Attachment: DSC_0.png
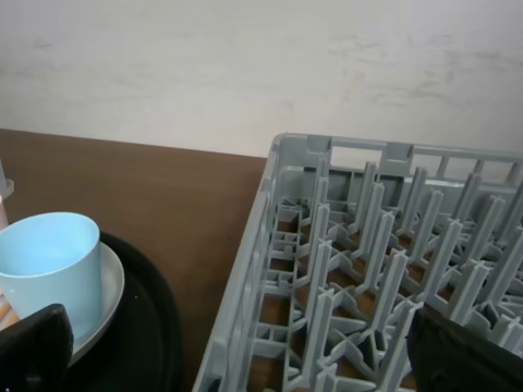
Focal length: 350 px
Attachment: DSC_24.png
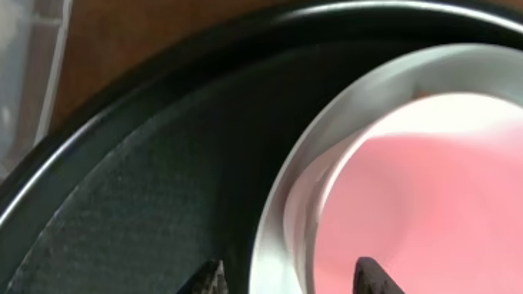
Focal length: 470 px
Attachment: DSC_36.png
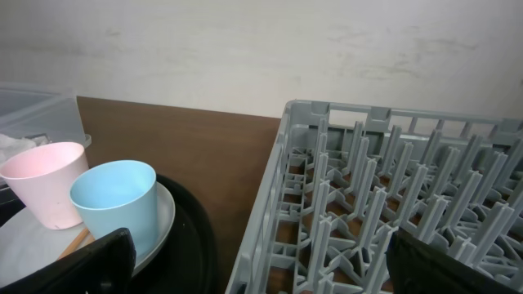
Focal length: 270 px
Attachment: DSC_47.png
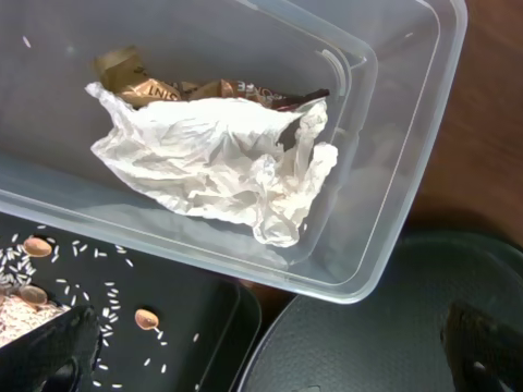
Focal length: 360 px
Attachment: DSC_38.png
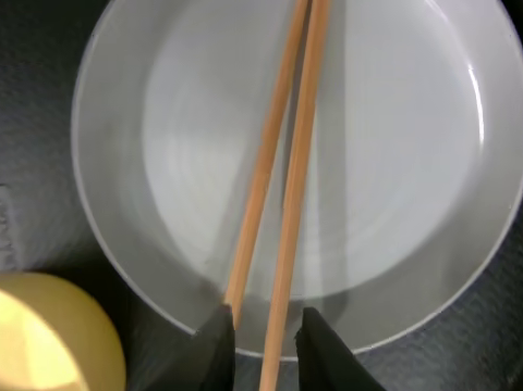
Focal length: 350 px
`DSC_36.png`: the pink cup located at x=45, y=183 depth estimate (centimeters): 27
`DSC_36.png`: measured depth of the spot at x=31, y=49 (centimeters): 71
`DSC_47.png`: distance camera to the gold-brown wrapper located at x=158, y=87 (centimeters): 22
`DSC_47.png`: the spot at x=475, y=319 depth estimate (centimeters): 8
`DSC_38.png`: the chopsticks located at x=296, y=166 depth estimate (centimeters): 16
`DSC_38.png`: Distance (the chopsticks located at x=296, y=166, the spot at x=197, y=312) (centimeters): 8
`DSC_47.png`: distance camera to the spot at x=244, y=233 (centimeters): 27
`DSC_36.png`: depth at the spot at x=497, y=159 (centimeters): 34
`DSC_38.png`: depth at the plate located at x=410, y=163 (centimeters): 16
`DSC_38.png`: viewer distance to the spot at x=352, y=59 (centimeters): 15
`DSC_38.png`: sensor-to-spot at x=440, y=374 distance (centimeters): 17
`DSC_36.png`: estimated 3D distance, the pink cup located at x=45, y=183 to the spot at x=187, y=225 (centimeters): 15
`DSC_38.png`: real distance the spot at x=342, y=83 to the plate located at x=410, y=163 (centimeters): 5
